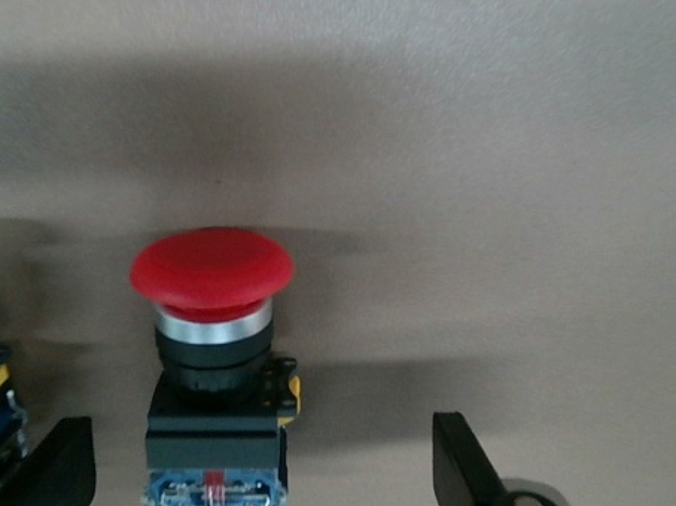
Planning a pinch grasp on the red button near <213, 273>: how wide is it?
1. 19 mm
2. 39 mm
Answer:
2
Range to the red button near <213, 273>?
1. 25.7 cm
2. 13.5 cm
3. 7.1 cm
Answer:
2
